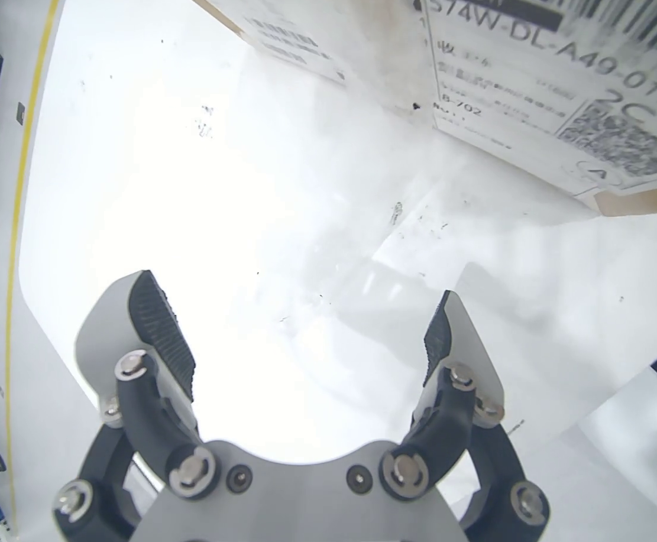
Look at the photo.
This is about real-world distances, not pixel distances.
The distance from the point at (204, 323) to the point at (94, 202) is 7.7 inches.
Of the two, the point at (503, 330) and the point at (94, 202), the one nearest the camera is the point at (503, 330).
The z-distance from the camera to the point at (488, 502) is 2.6 inches.
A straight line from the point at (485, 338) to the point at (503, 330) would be 0.4 inches long.
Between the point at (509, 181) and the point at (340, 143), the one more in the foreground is the point at (509, 181).
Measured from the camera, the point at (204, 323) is 9.7 inches away.
